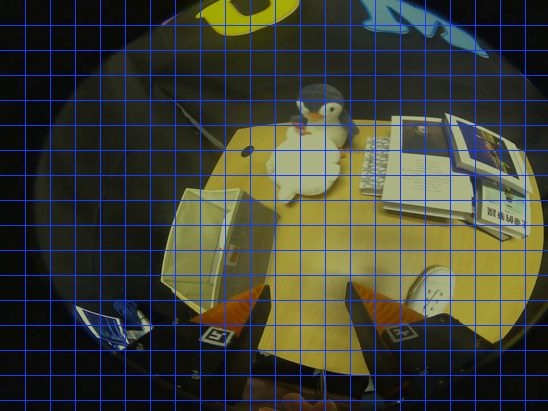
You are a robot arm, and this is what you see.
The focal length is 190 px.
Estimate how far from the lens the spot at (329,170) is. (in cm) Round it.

36

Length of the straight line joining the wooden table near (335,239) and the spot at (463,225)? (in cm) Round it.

29

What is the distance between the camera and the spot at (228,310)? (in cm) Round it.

10

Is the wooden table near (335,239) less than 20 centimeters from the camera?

no

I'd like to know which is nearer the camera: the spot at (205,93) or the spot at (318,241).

spot at (318,241)

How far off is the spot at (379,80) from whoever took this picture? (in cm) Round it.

33

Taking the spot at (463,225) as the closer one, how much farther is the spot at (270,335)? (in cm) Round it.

11

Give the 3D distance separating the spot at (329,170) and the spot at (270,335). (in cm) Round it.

45

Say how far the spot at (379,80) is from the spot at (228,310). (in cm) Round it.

59

